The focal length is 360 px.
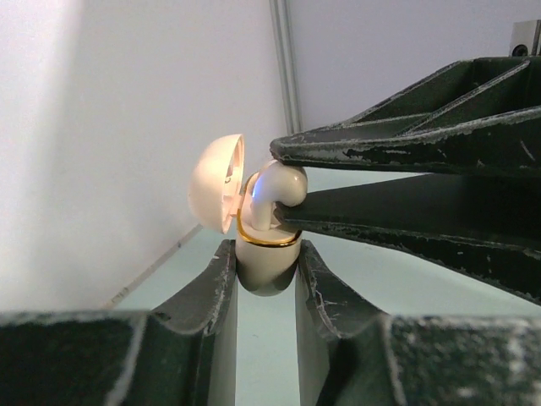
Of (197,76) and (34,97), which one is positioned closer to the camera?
(34,97)

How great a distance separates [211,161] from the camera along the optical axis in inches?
4.61

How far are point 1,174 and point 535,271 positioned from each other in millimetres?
539

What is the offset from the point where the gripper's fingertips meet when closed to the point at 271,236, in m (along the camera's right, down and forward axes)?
(0.000, -0.009, -0.035)

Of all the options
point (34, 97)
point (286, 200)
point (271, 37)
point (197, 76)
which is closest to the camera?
point (286, 200)

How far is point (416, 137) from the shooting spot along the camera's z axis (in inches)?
3.54

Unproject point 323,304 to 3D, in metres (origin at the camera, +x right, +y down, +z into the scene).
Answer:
(0.012, 0.023, 0.083)

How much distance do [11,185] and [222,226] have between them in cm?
46.7

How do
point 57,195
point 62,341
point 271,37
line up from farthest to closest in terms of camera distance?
1. point 271,37
2. point 57,195
3. point 62,341

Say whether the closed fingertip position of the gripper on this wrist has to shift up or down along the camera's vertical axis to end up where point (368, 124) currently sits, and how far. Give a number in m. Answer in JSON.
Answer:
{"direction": "up", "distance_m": 0.043}

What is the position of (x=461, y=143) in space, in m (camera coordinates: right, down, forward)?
(0.045, -0.014, 0.085)

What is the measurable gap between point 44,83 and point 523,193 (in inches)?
20.85

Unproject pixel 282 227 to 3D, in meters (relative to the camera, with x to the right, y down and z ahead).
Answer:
(0.004, 0.008, 0.115)

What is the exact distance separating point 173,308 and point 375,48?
749 millimetres

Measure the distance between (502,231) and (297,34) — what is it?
31.28 inches

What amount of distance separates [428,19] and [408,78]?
0.109 m

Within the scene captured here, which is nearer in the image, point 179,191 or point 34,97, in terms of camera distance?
point 34,97

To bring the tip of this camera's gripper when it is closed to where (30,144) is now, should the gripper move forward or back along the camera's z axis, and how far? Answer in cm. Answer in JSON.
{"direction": "forward", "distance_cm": 31.9}

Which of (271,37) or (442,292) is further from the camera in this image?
(271,37)

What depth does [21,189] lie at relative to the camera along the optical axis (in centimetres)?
47.1

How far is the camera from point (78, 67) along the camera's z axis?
0.492 metres

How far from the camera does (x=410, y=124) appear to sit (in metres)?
0.104

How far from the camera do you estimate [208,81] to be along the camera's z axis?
68.0 cm

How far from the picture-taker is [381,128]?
0.105 metres

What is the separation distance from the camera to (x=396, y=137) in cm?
9.3

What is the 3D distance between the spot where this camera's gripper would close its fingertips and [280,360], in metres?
0.360

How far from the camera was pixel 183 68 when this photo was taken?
0.627 m
